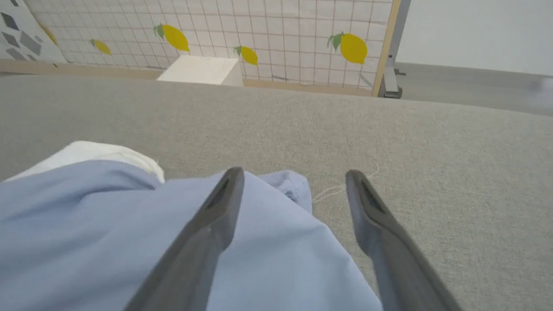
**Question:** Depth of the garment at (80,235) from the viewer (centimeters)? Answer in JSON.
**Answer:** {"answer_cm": 18.8}

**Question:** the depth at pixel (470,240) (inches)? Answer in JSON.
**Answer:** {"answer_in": 7.6}

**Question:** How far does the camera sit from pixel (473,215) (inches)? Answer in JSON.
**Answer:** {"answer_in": 8.2}

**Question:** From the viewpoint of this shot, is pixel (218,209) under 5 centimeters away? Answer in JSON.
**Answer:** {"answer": false}

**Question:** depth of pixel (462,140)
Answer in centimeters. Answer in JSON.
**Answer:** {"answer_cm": 27.3}

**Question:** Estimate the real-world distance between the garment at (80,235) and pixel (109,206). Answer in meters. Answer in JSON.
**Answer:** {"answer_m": 0.027}

